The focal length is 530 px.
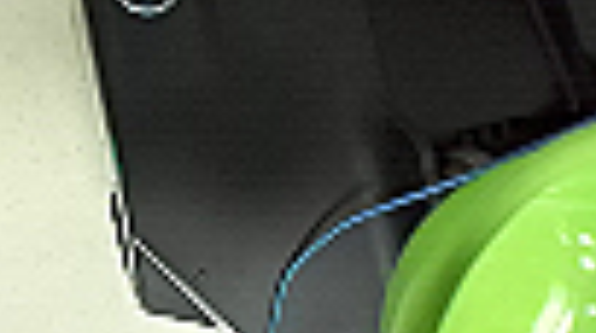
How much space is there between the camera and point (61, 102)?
0.68 meters

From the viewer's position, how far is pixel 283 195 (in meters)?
0.41

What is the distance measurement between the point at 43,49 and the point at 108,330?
0.38m

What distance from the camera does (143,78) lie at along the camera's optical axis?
0.40m

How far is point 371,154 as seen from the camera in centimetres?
41.4

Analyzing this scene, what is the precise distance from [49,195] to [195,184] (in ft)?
1.24

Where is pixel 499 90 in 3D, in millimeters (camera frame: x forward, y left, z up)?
(491, -185, 70)

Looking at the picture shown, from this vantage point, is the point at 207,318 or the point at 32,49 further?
the point at 32,49

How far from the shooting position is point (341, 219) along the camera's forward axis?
406 millimetres

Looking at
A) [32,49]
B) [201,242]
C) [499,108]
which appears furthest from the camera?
[32,49]

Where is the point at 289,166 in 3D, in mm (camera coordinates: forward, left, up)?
(407, 7, 0)

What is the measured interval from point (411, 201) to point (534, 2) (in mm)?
258

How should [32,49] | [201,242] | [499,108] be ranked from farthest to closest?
[32,49] → [499,108] → [201,242]

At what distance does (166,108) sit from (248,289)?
0.488 ft

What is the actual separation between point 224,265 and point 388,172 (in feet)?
0.47

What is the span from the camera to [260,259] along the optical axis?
0.40m

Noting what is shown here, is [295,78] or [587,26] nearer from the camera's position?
[295,78]

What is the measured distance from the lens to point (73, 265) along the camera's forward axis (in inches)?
27.22

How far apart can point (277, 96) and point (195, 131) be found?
6.9 centimetres

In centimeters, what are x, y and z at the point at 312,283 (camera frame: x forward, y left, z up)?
(40.1, -1.0, -8.6)

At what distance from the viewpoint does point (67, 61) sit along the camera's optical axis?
2.234 feet

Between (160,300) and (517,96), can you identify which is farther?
(517,96)

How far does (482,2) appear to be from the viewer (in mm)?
508
